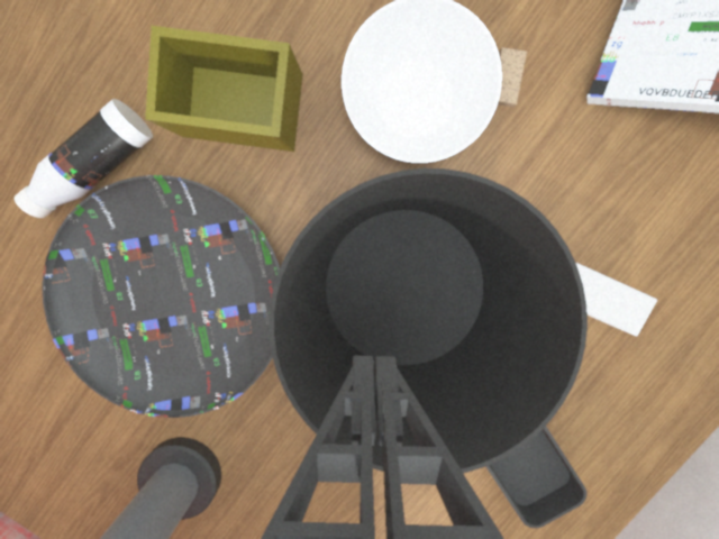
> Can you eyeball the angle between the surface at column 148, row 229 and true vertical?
90°
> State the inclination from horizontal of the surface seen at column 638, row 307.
0°
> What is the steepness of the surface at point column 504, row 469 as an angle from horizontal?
1°
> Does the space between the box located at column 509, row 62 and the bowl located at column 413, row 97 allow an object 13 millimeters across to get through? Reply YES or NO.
YES
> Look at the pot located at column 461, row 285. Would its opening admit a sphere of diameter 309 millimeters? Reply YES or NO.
NO
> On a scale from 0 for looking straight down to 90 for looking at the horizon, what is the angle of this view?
7°
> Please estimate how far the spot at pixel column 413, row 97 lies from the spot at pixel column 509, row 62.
97 millimeters
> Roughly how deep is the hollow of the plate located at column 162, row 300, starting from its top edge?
20 millimeters
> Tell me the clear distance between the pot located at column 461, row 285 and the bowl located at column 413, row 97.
31 millimeters
